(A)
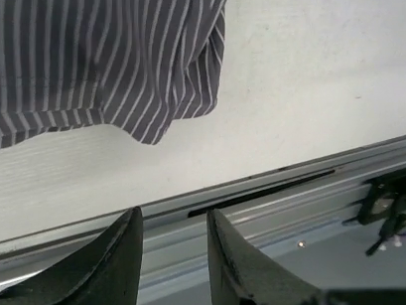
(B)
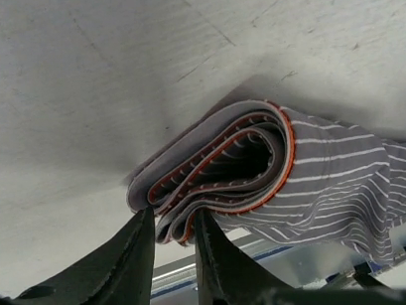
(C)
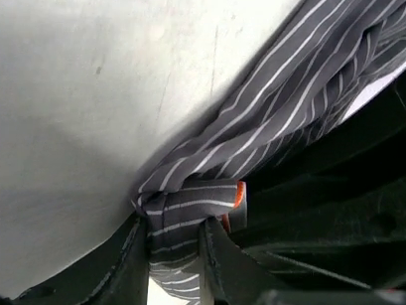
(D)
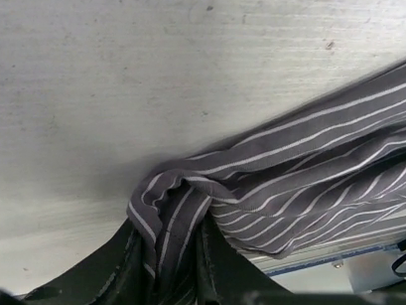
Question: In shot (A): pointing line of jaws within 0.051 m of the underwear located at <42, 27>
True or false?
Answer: false

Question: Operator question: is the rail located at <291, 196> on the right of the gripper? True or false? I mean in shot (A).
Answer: true

